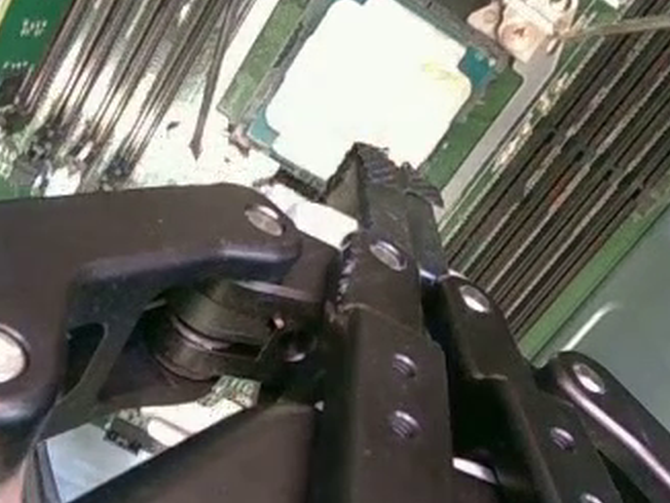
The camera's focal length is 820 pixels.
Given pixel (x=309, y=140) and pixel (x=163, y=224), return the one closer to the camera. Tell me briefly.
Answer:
The nearer one is pixel (x=163, y=224).
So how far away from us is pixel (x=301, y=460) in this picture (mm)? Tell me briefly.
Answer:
I'd say 79 millimeters.
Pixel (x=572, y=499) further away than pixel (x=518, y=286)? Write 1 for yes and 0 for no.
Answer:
0
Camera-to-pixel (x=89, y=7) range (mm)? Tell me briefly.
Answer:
Estimated at 206 millimeters.
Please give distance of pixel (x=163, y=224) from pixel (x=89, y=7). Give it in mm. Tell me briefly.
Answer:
approx 128 millimeters
